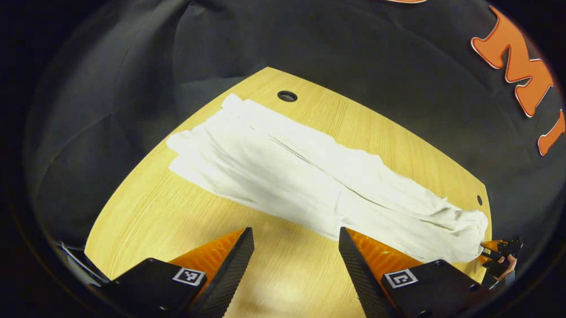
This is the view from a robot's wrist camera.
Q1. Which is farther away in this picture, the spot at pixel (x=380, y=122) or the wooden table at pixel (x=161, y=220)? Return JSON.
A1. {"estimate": "spot at pixel (x=380, y=122)"}

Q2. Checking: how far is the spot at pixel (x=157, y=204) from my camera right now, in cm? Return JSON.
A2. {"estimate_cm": 16.7}

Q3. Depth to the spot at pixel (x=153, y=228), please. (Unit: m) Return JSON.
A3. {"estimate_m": 0.148}

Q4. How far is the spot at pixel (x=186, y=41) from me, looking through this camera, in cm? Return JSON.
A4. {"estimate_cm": 30.4}

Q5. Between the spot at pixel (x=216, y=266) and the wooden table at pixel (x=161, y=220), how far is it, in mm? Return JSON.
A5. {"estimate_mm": 123}

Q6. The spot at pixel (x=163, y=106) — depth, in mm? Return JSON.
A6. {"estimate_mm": 422}

